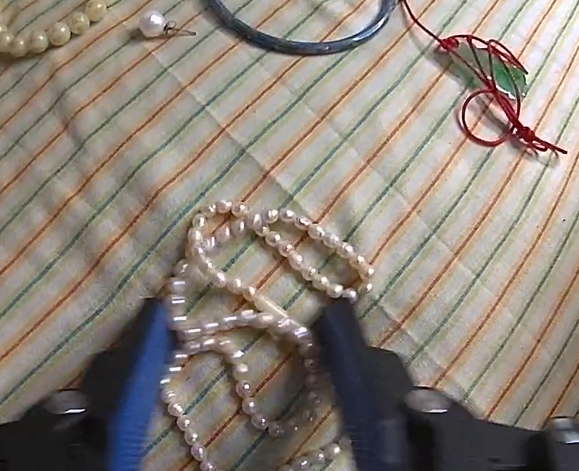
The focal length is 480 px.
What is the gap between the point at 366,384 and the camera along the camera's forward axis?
0.087 metres

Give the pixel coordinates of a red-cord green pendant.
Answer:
(493, 76)

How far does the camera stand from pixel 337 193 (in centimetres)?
13.1

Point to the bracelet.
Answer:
(71, 26)

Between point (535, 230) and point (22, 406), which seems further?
point (535, 230)

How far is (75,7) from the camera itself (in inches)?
5.53

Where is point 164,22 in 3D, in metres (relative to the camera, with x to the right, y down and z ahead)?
(-0.039, -0.068, 0.138)

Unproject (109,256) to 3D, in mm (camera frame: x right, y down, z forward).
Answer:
(-48, 6, 122)

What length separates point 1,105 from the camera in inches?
5.12

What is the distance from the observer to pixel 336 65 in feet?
0.465

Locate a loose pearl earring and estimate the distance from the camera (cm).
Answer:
(150, 26), 13.6 cm

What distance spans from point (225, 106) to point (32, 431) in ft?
0.333

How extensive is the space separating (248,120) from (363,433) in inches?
3.59

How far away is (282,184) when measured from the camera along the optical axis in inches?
5.11

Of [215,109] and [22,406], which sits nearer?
[22,406]

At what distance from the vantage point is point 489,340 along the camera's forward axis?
124 mm

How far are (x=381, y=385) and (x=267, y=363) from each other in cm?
3.9

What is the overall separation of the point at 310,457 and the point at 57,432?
0.066 m

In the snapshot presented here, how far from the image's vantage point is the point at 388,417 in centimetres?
7.8
